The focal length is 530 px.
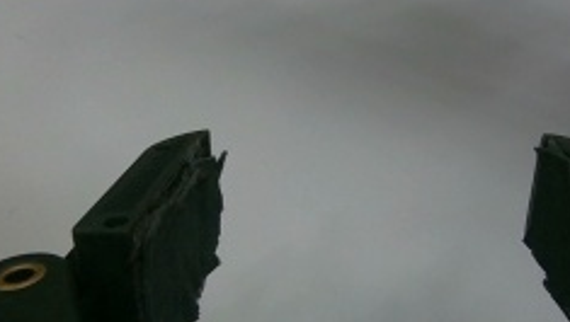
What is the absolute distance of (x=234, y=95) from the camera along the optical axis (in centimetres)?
28.8

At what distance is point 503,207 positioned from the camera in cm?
22.2

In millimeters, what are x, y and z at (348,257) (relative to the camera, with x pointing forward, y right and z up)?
(209, 25, -39)

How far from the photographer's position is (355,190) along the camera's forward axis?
0.23 meters

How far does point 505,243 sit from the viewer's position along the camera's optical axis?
208mm

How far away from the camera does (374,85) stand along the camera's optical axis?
0.943 feet

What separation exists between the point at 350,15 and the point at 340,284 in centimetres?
20.2

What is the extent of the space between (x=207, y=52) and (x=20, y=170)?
12.2 centimetres

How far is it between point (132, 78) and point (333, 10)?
5.40 inches

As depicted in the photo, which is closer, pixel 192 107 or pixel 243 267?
pixel 243 267

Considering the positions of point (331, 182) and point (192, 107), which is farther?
point (192, 107)

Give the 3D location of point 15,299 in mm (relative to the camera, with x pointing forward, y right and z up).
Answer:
(68, -33, -17)

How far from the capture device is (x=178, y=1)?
36.6 centimetres

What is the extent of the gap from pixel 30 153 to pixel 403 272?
0.18 m

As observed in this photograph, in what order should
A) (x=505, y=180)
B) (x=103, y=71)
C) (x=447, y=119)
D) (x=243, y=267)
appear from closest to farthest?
(x=243, y=267), (x=505, y=180), (x=447, y=119), (x=103, y=71)

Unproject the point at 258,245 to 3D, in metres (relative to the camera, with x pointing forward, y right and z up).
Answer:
(0.215, -0.010, -0.034)

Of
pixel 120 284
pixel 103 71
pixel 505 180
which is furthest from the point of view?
pixel 103 71

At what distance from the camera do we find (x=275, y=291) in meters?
0.20

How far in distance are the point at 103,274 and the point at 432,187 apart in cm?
18.3

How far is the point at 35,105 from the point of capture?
29.1 cm

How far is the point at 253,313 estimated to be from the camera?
0.636 feet

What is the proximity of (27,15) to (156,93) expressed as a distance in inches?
5.40

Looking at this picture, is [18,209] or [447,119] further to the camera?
[447,119]
